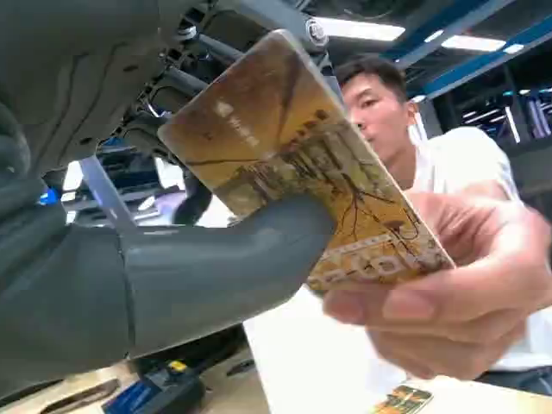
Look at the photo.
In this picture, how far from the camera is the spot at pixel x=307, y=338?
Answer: 39.0 cm.
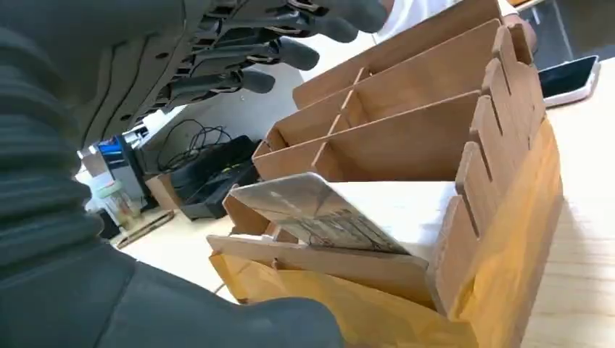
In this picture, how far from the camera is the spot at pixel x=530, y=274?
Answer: 15.0 cm.
